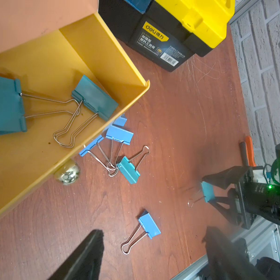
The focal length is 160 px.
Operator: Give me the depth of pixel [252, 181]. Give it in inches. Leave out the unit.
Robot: 11.2
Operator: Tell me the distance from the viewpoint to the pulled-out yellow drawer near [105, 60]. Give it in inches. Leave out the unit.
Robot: 7.4
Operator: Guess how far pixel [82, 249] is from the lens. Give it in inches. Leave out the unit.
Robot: 3.0
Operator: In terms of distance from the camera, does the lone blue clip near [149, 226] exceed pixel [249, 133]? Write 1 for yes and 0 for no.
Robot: 0
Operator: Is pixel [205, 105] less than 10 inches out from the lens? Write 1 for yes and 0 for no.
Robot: 0
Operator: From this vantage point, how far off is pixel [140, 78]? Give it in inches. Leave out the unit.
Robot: 6.6
